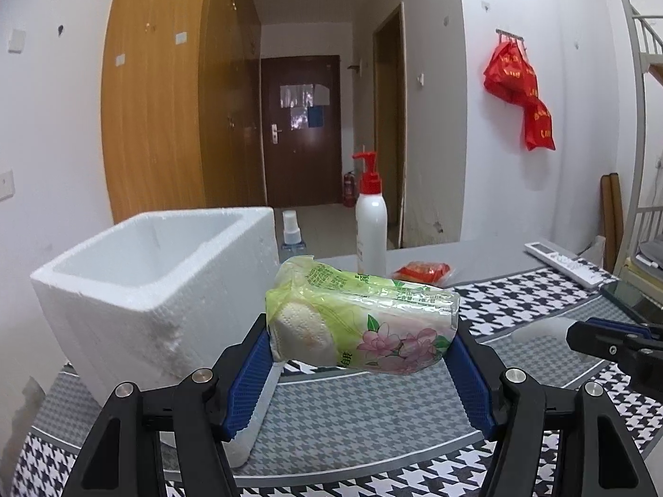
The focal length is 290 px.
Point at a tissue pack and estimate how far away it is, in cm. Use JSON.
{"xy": [360, 318], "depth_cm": 10.2}
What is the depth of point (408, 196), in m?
2.145
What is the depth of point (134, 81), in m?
0.936
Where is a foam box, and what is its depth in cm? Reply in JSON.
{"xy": [157, 270], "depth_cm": 26.0}
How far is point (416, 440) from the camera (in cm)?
19.6
